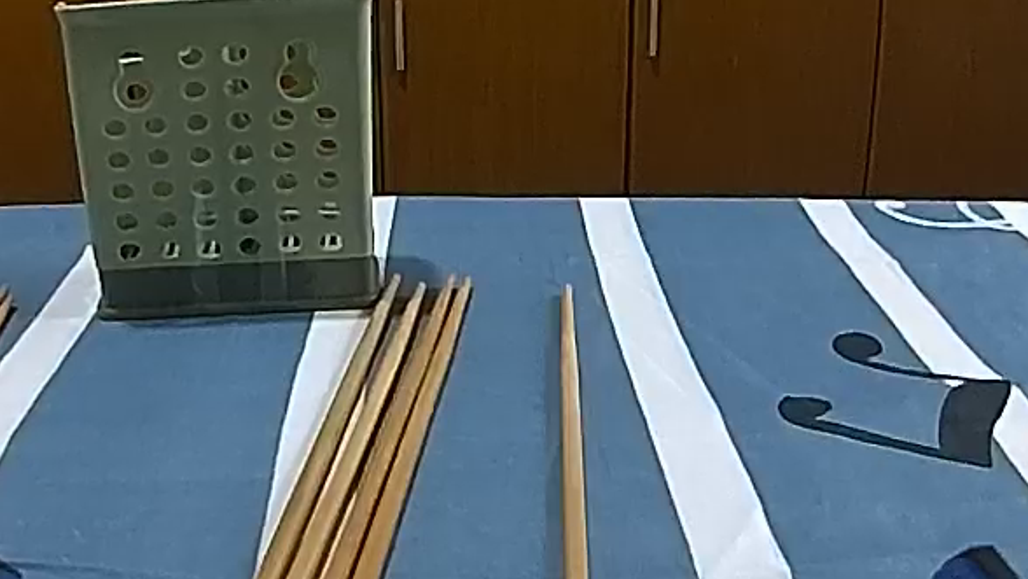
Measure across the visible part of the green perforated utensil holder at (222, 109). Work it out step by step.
Actual size ≈ 12.9 cm
Edges: (78, 150), (371, 133)
Size in the image = √((371 - 78)² + (150 - 133)²) = 293 px
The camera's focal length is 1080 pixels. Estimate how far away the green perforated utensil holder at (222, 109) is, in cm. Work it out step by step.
Distance = focal length × actual size / size in the image = 1080 × 12.9 / 293 = 47.5 cm
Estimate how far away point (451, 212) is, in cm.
59.9
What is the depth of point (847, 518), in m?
0.33
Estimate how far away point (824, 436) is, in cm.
38.2
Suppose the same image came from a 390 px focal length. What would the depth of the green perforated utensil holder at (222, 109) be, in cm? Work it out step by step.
Distance = focal length × actual size / size in the image = 390 × 12.9 / 293 = 17.2 cm
